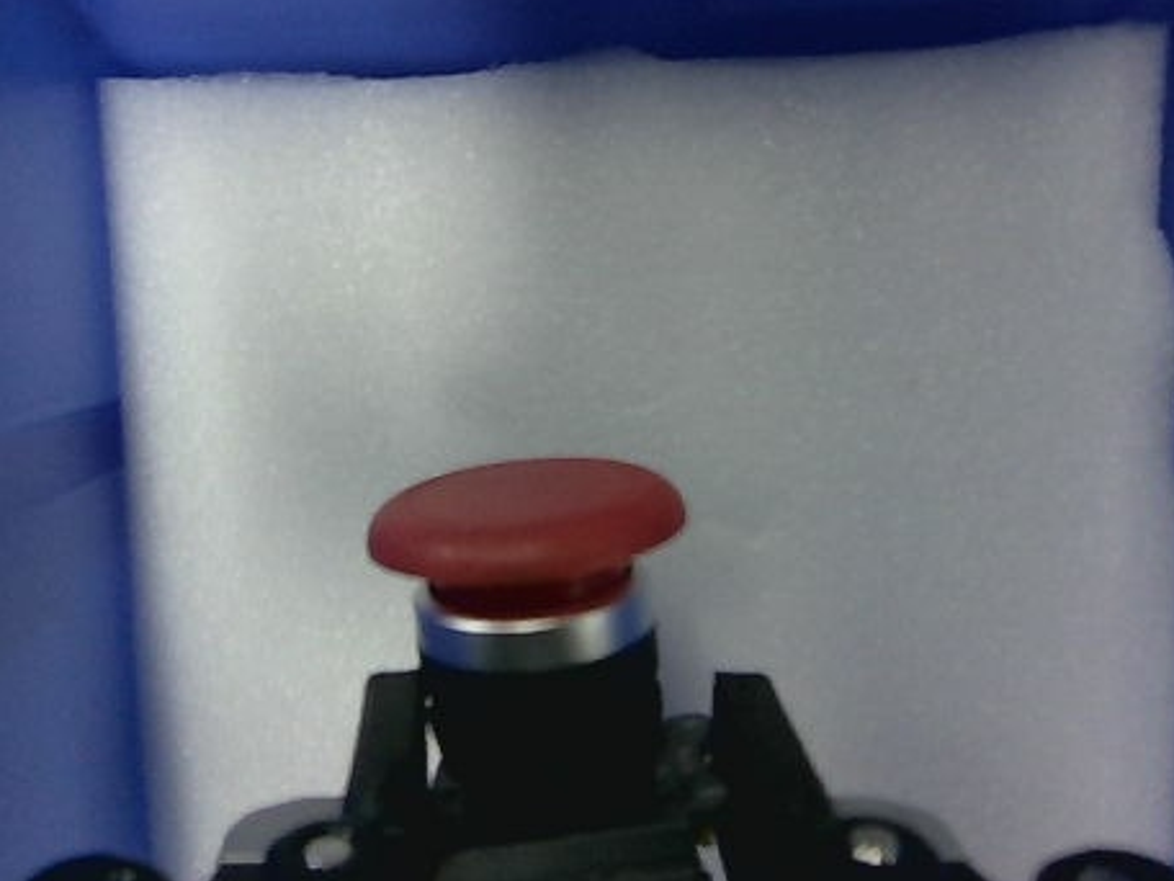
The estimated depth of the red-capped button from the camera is 15.0 cm.
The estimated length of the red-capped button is 3.9 cm.
